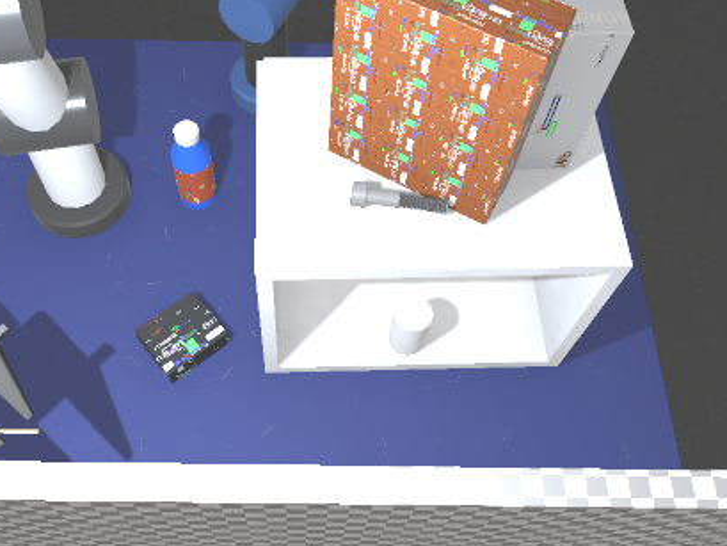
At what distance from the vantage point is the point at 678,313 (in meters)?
1.780

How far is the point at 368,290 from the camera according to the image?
1.018 meters

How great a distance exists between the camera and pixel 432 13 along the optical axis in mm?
603

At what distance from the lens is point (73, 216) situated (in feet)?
3.334

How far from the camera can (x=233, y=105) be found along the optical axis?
3.807 ft

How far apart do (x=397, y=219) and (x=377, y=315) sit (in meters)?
0.241

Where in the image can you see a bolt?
[395,200]

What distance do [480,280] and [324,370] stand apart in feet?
0.758

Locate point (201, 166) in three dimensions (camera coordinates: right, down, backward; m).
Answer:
(-0.202, -0.133, -0.997)

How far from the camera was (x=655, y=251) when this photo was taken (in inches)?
72.82

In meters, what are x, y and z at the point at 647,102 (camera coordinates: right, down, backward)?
(0.708, -0.427, -2.055)

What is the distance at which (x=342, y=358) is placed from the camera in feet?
3.191

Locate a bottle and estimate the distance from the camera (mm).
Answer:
(192, 166), 989 mm

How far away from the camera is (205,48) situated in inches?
47.55

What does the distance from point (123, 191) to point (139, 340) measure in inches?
8.04

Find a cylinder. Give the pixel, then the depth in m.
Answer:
(409, 324), 0.919 m

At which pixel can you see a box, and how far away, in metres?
(438,70), 0.648 metres
